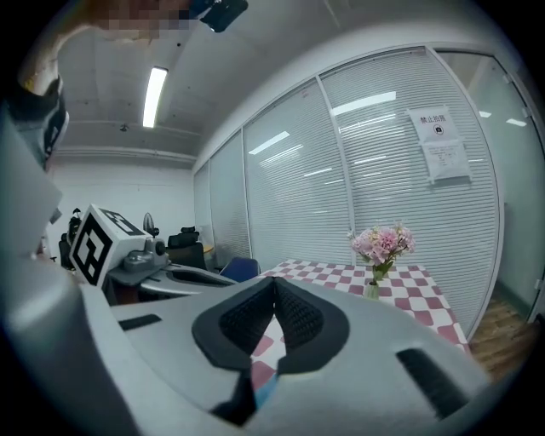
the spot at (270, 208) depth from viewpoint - 1261 millimeters.
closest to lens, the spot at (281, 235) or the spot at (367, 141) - The spot at (367, 141).
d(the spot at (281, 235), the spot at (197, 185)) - 2580 millimeters.
